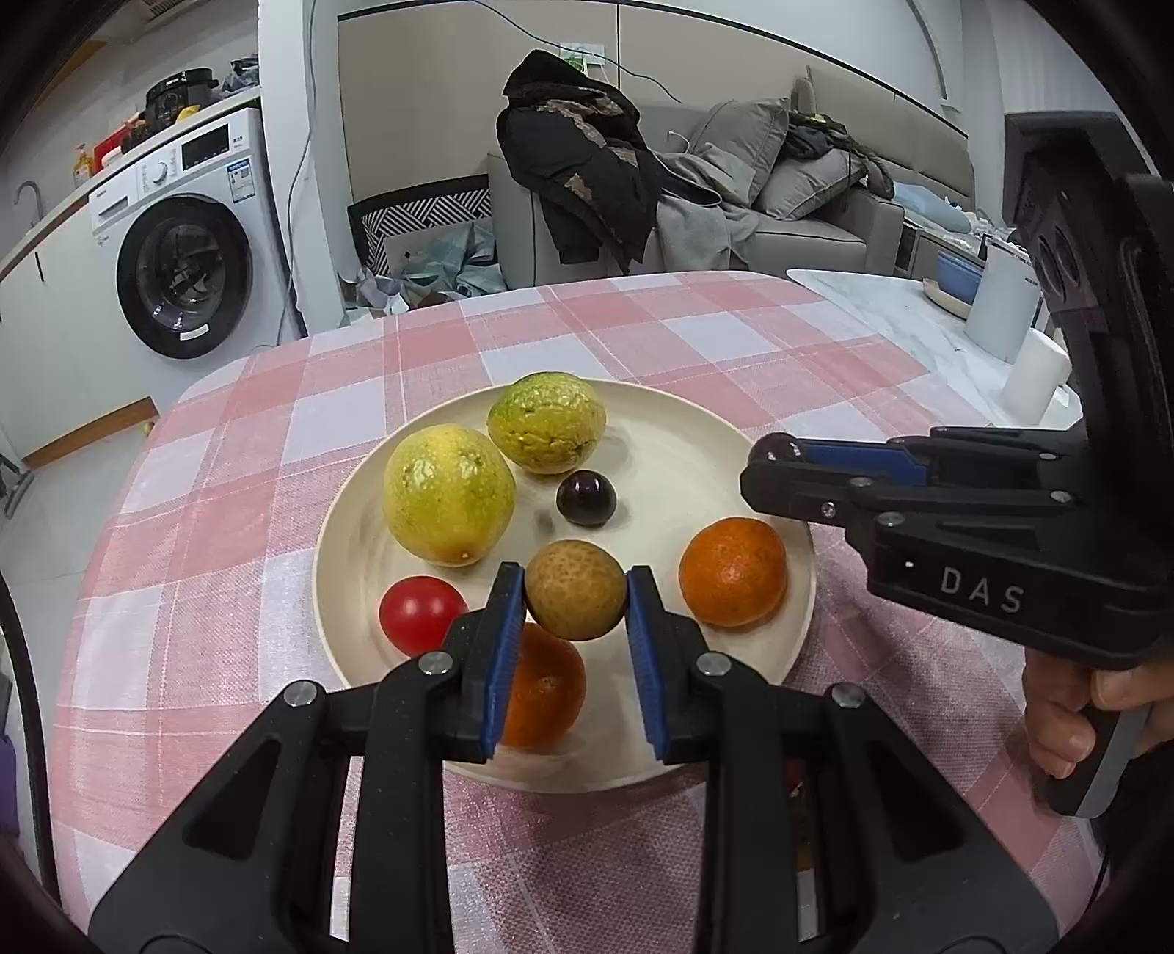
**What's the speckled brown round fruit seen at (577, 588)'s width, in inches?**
Approximately 1 inch.

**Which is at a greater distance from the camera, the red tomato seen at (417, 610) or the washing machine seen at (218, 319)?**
The farther one is the washing machine.

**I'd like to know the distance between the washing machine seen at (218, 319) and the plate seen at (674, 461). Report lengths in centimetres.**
The distance is about 125 centimetres.

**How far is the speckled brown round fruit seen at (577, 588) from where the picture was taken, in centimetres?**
Approximately 11 centimetres.

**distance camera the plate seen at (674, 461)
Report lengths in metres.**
About 0.22 metres.

